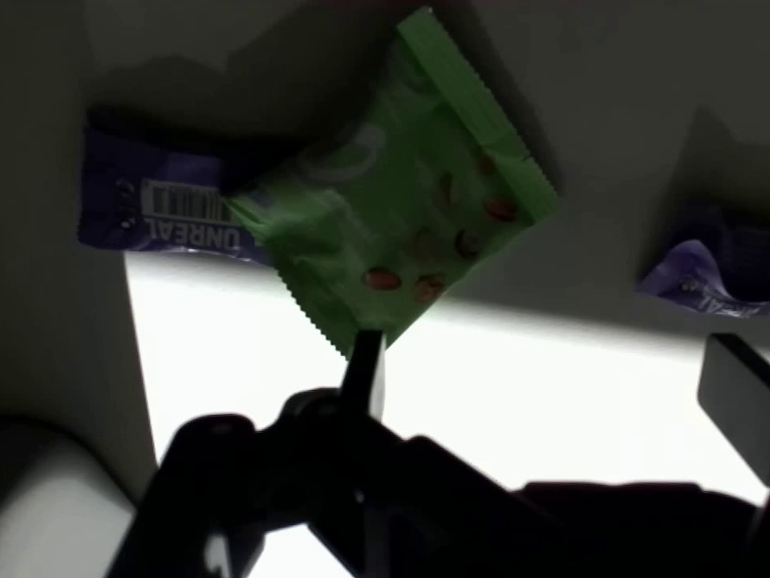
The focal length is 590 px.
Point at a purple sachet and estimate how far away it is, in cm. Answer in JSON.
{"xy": [732, 267], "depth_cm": 22.5}
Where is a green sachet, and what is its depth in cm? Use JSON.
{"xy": [375, 217], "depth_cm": 19.7}
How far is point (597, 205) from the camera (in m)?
0.232
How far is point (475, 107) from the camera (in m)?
0.200
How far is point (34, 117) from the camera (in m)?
0.195
